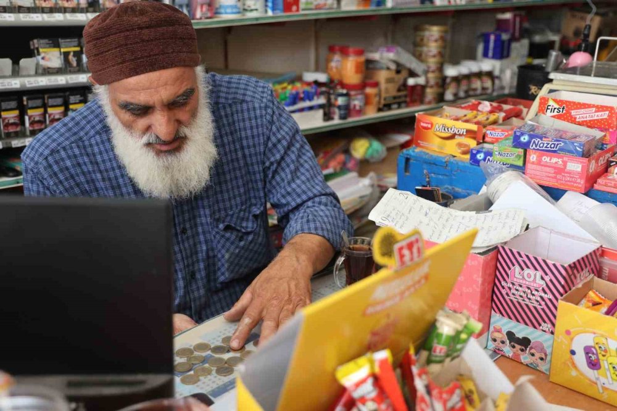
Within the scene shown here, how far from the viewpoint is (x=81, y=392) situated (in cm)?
71

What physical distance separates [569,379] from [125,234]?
86cm

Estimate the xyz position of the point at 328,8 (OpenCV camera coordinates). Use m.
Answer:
(0.10, -0.96, 2.84)

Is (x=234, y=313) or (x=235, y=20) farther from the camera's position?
(x=235, y=20)

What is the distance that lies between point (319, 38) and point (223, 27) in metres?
0.67

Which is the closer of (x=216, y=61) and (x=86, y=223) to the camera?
(x=86, y=223)

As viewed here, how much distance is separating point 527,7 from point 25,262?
4.66 m

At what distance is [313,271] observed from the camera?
1455 millimetres

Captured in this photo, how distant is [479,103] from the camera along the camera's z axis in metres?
2.28

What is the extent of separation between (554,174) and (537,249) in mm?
399

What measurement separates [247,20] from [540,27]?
2.64 m

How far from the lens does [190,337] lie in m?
1.22

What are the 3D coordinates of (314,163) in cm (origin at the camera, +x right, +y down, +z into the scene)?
(2, -13, 181)

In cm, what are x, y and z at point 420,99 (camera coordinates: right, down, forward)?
(66, -63, 343)

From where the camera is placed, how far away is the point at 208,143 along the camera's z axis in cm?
166

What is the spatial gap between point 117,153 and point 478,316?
41.6 inches

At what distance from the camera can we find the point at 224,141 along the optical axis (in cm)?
177

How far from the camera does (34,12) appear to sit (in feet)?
6.68

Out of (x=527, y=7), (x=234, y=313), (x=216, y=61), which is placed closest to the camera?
(x=234, y=313)

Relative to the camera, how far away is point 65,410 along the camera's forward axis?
1.90 feet

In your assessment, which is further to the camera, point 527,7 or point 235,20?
point 527,7

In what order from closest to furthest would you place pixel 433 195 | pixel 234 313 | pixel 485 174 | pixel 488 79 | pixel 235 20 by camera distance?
pixel 234 313, pixel 433 195, pixel 485 174, pixel 235 20, pixel 488 79

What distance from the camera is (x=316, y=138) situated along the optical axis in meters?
3.33
